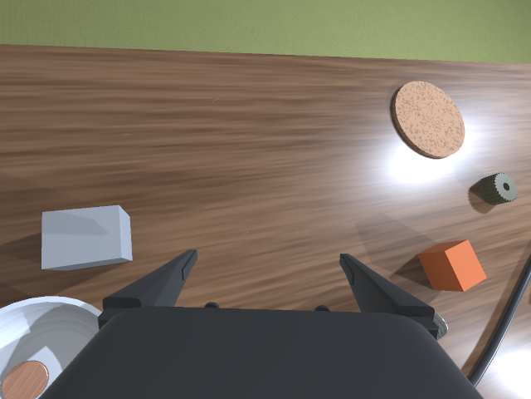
Operator: Where is the spot at column 421, row 252 left-right relative to the gripper fingers, and how far?
[A] 15 cm left
[B] 15 cm right
Robot: B
Operator: Is the block at column 85, row 238 less than 5.1 cm away from the gripper tips or not?
[A] Yes
[B] No
Robot: B
Operator: Forward gap along the tool axis between gripper tips and the coaster at column 428, row 119?
[A] 31 cm
[B] 18 cm
Robot: B
Operator: To point directly at the coin at column 26, row 381, which way does the arm need to shift in the wrist camera view, upward or downward?
[A] up
[B] down
Robot: B
Operator: Is the gripper to the left of the bowl at column 45, row 333 in the image?
[A] Yes
[B] No
Robot: B
Operator: Compute the displacement from the fingertips to the gear at column 498, row 189 in the end-effector frame.
[A] 24 cm left, 1 cm up, 14 cm forward
[B] 24 cm right, 1 cm up, 14 cm forward
Robot: B
Operator: Q: in the gripper's own frame, how should the end effector translate to align with the block at column 451, row 266?
[A] 15 cm left, 4 cm up
[B] 15 cm right, 4 cm down
[C] 15 cm left, 4 cm down
[D] 15 cm right, 4 cm up
Robot: B
